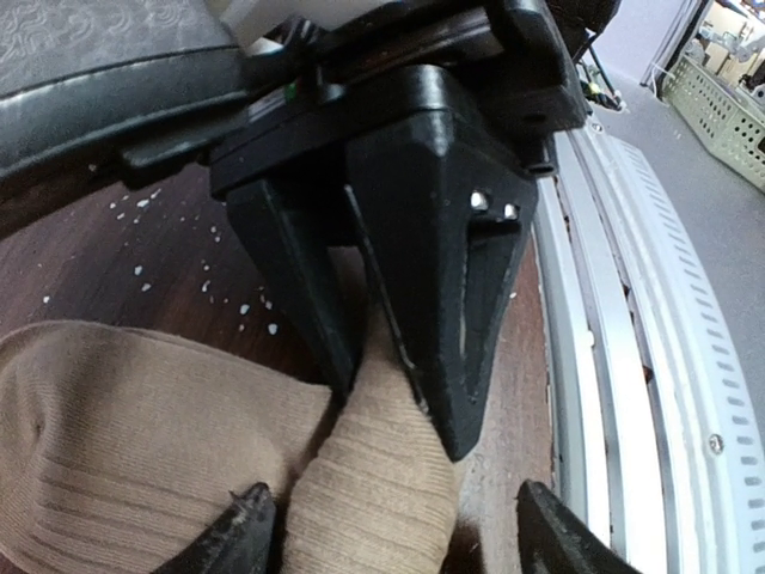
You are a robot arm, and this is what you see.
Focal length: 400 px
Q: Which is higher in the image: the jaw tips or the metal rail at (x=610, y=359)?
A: the metal rail at (x=610, y=359)
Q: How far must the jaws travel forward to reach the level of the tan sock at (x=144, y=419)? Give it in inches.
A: 0.3 inches
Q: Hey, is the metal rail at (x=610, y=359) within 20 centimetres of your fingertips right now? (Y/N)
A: Y
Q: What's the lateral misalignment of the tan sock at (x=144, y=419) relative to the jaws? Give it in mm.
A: 72 millimetres to the left
